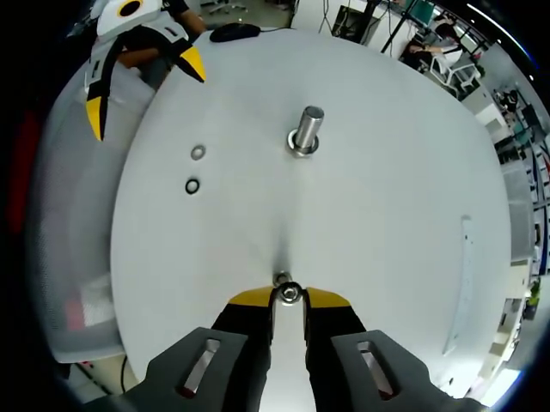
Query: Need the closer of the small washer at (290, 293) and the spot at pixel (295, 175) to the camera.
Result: the small washer at (290, 293)
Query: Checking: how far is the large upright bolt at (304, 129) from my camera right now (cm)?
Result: 15.9 cm
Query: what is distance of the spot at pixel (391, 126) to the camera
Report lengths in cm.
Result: 23.3 cm
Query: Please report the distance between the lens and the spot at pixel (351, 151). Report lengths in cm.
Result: 21.2 cm
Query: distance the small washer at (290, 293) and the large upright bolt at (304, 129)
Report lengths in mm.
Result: 142 mm
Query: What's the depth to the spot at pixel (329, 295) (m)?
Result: 0.094 m
